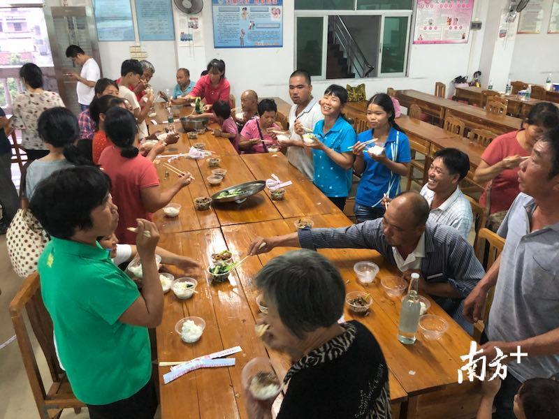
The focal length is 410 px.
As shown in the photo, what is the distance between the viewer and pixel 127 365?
5.20 ft

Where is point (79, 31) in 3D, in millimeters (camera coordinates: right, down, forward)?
(-3441, -3068, 7051)

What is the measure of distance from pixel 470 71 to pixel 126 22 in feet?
23.8

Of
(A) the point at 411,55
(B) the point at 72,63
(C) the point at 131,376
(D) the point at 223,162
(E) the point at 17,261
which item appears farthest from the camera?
(A) the point at 411,55

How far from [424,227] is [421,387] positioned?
0.77 meters

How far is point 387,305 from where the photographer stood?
1925 millimetres

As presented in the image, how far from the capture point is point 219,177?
3.54m

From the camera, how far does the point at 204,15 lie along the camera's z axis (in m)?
7.50

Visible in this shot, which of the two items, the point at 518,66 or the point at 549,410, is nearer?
the point at 549,410

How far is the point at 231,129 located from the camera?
5.02 metres

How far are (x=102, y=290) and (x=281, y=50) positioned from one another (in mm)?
7534

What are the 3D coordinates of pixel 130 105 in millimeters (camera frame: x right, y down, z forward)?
(-1443, -1011, 3969)

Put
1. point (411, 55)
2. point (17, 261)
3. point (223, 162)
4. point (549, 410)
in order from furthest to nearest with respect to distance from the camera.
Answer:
point (411, 55), point (223, 162), point (17, 261), point (549, 410)

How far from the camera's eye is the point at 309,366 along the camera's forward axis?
3.27 ft

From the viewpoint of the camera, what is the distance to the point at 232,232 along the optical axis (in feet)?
8.73

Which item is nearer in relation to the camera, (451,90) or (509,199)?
(509,199)

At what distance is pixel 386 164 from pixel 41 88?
11.5 feet

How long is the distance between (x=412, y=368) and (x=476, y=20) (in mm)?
9262

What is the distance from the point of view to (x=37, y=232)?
2.27 m

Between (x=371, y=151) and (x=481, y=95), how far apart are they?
6.24m

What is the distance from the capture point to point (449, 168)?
246 centimetres

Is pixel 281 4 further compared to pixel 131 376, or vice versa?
pixel 281 4

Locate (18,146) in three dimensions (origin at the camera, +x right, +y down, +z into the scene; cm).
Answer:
(-344, -82, 541)
